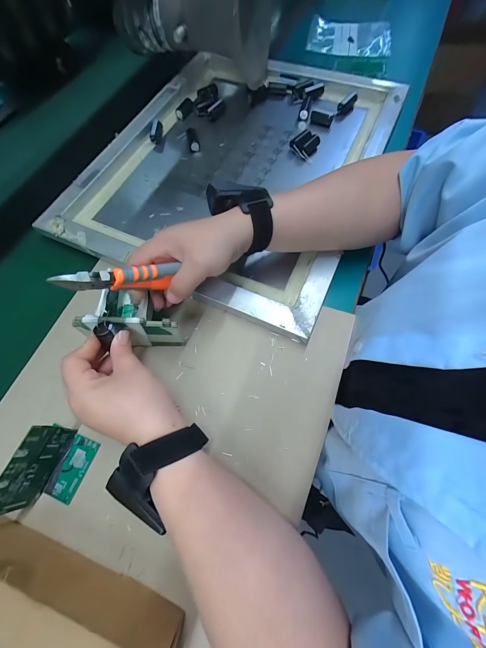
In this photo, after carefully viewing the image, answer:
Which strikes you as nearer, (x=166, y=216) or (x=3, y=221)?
(x=166, y=216)

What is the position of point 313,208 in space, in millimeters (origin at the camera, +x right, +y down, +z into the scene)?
(77, -127, 287)

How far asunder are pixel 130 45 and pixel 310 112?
34.8 cm

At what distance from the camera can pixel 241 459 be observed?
26.9 cm

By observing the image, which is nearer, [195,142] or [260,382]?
[260,382]

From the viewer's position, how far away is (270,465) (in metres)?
0.268

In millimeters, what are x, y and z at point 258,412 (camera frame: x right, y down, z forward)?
(18, 98, 289)

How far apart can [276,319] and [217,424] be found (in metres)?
0.133

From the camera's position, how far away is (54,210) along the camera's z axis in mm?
385

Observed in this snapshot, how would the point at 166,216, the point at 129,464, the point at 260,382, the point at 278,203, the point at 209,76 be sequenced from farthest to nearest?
the point at 209,76 > the point at 166,216 > the point at 260,382 > the point at 278,203 > the point at 129,464

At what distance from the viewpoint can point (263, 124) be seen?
18.18 inches

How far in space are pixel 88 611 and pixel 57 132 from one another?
0.944 metres

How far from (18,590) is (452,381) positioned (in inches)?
12.91

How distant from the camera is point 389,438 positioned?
0.566 ft

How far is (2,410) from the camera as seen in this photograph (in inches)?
11.04

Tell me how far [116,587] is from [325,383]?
0.857 feet

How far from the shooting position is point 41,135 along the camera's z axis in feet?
2.259

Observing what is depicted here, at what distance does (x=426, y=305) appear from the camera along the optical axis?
0.649ft

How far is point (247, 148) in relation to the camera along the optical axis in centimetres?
44.9

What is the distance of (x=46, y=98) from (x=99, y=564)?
89.9cm

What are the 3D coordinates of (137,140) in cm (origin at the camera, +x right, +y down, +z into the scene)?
(-18.1, -31.6, 45.0)

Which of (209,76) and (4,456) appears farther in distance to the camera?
(209,76)

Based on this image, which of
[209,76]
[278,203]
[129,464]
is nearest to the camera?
[129,464]
